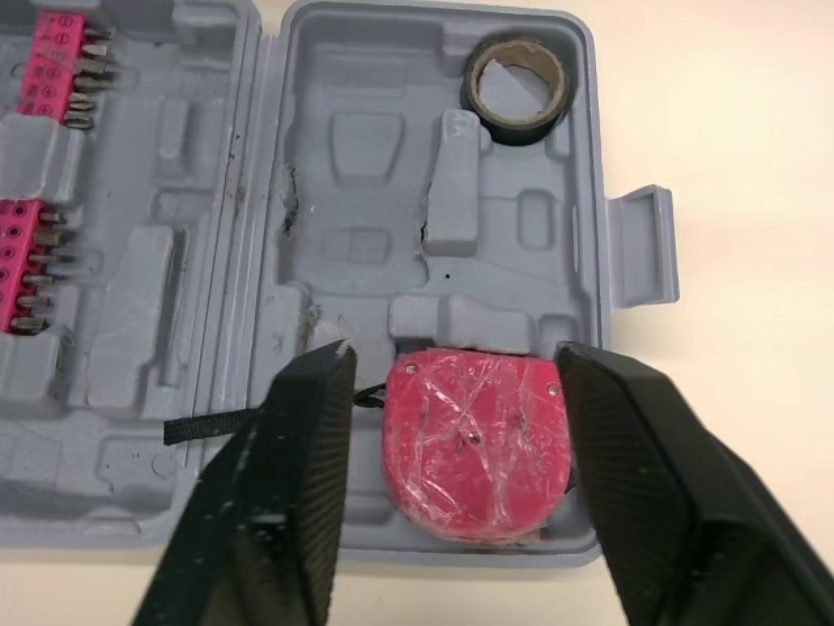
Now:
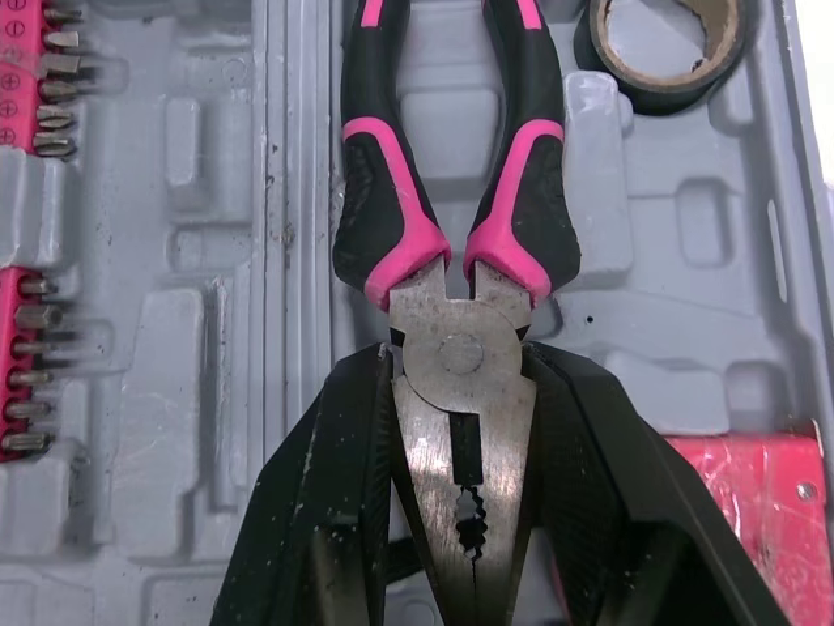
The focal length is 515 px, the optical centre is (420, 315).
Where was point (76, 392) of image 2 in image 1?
[70, 294]
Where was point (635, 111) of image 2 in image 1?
[495, 140]
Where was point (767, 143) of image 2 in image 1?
[576, 168]
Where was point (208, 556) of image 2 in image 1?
[153, 416]
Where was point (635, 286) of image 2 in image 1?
[483, 257]
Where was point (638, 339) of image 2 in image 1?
[477, 290]
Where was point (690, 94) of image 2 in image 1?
[530, 132]
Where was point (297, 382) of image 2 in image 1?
[233, 294]
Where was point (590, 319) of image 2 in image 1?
[447, 276]
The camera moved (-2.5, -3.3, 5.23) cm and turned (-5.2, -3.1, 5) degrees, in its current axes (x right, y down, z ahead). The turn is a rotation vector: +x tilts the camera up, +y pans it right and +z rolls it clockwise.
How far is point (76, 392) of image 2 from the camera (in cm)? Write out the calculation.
Match in image 1: (70, 294)
Lens distortion: small
With the camera's turn undone = (70, 294) rotated by (5.2, 3.1, -5) degrees = (105, 277)
Disparity in y = 277 - 392 = -115 px
Pixels from centre = 277 - 315 = -38 px
Depth = (focal length * move down - pixels from centre * move ahead) / disparity = (515 * (-3.3) - (-38) * 5.23) / (-115) = (-1699.5 - (-198.74)) / (-115) = -1500.76 / (-115) = 13.1 cm
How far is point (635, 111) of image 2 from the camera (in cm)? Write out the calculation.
Match in image 1: (495, 140)
Lens distortion: small
With the camera's turn undone = (495, 140) rotated by (5.2, 3.1, -5) degrees = (509, 77)
Disparity in x = 509 - 635 = -126 px
Pixels from centre = 509 - 420 = 89 px
Depth = (focal length * move right - pixels from centre * move ahead) / disparity = (515 * (-2.5) - 89 * 5.23) / (-126) = (-1287.5 - 465.47) / (-126) = -1752.97 / (-126) = 13.9 cm
